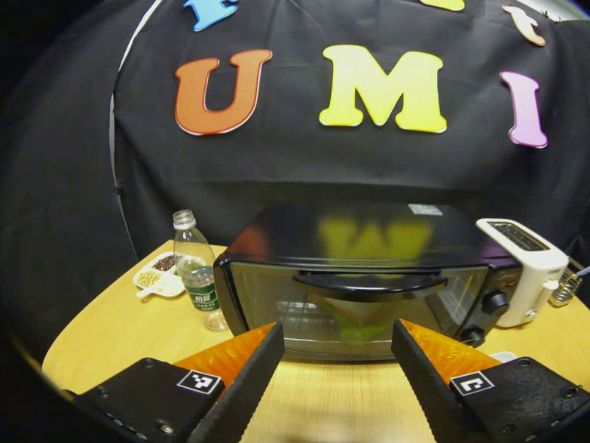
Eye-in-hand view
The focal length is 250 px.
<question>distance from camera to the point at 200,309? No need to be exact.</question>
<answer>about 312 mm</answer>
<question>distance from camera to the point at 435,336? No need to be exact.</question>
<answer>about 104 mm</answer>
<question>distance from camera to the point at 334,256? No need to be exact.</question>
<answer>about 213 mm</answer>
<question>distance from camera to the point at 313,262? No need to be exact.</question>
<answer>about 205 mm</answer>
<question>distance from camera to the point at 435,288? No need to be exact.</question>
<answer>about 171 mm</answer>
